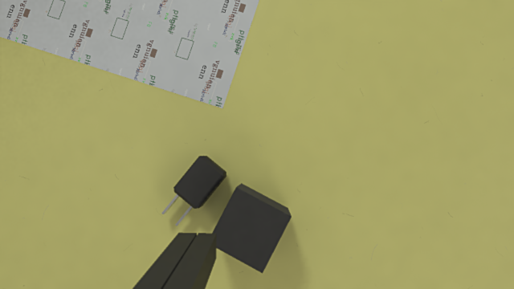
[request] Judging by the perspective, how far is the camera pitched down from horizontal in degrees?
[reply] 86
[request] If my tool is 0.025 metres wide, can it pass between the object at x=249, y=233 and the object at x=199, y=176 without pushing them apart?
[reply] no
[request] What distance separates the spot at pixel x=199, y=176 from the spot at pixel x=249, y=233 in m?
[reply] 0.054
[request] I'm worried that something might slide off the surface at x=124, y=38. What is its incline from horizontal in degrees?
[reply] 0
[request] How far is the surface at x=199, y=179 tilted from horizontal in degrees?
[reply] 0
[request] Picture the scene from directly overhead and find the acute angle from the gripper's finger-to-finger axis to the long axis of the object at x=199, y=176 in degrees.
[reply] 52
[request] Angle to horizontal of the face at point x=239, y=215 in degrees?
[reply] 0
